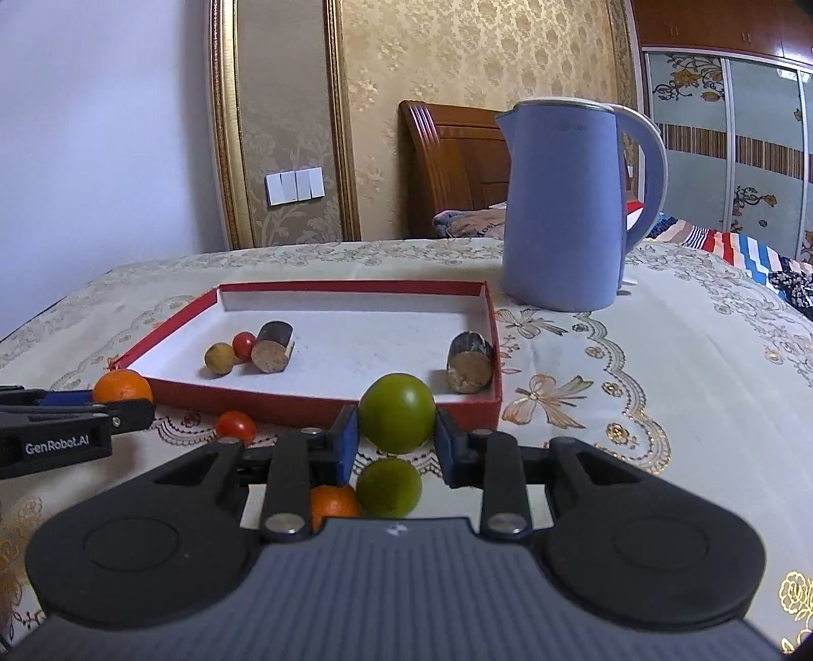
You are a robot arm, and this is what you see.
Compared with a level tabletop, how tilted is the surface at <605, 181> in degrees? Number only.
84

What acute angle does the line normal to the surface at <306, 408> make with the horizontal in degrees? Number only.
6

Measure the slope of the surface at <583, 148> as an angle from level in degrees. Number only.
85

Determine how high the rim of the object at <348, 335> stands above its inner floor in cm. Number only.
3.2

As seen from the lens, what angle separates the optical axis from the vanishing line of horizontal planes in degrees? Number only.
28

